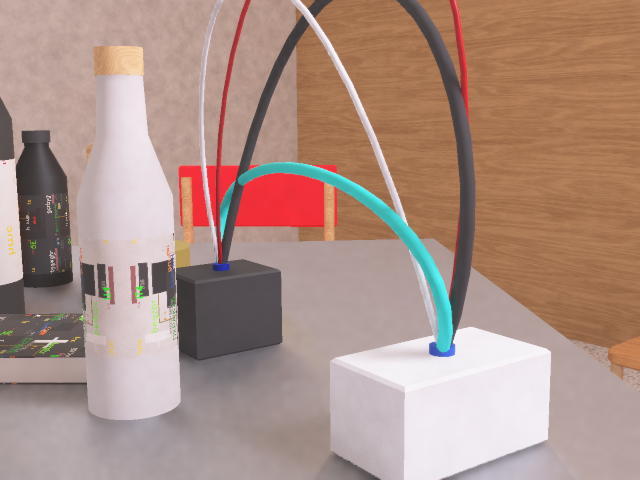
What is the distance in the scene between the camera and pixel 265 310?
655 mm

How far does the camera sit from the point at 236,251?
3.631 ft

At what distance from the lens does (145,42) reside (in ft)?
13.21

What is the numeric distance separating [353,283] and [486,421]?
468 mm

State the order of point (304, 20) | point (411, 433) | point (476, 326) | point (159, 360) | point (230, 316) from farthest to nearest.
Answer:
point (476, 326)
point (230, 316)
point (304, 20)
point (159, 360)
point (411, 433)

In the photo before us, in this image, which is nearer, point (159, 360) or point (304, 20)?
point (159, 360)

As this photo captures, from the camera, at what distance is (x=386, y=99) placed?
4162mm

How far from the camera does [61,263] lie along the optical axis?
0.90 metres

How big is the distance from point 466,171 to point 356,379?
0.12 m

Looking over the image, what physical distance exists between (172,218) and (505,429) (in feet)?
0.79

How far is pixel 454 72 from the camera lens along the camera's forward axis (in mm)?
415

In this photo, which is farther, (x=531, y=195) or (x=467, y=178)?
(x=531, y=195)

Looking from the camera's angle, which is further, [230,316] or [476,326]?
[476,326]

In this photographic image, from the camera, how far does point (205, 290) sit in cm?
62.1

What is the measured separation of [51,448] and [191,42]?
3937 mm

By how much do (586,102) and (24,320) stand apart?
9.944ft

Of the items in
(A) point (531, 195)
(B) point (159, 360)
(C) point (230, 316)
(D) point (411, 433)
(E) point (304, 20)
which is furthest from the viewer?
(A) point (531, 195)

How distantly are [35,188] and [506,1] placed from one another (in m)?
3.07

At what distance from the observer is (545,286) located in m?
3.56

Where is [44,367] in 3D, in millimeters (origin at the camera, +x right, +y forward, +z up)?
(-196, 576, -91)

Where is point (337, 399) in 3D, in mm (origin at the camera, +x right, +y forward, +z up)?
(10, 446, -88)

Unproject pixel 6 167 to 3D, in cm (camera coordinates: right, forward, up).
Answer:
(-27.8, 71.5, 6.4)

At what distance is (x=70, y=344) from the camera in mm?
601
